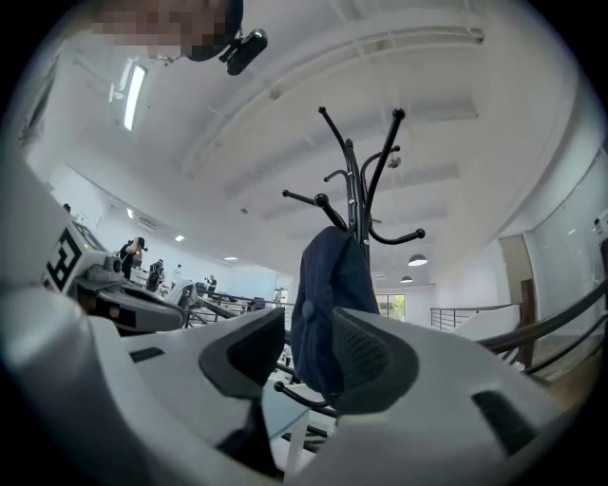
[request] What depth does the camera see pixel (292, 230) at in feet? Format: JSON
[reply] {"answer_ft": 17.5}
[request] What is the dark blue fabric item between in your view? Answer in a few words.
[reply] Your two gripper jaws
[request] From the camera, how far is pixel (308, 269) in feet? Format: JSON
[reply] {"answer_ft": 0.5}
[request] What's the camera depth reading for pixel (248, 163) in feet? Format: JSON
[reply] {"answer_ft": 9.2}
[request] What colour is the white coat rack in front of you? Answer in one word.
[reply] Black
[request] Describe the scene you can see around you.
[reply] You are in a bright indoor space with white walls and a white ceiling, looking up past your pale gripper jaws at a stand with curved hooks and a dark blue item in front of it. Machines that look like gym equipment and a few people are visible on the left, and there are railings in the background. Part of a person, with the face blurred out, is at the top of the view.
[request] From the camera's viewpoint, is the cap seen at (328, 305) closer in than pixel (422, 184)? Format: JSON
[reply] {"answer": true}
